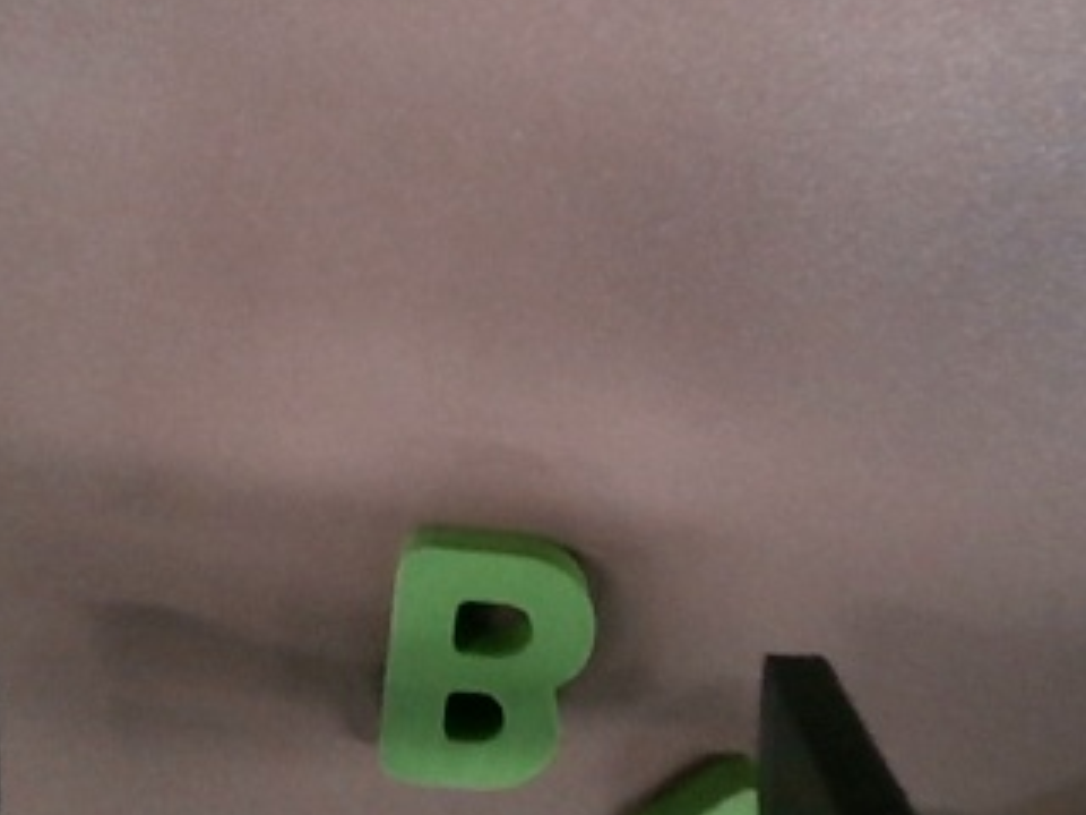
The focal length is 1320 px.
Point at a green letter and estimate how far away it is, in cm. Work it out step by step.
Pixel: (490, 633)
Opposite edges: (479, 786), (501, 536)
Span in pixels = √((501 - 479)² + (786 - 536)²) = 251 px
True span ≈ 3.2 cm
Distance = focal length · true span / span in pixels = 1320 · 3.2 / 251 = 16.8 cm
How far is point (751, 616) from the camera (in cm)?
16.9
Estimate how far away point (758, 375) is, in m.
0.164
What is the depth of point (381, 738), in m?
0.162
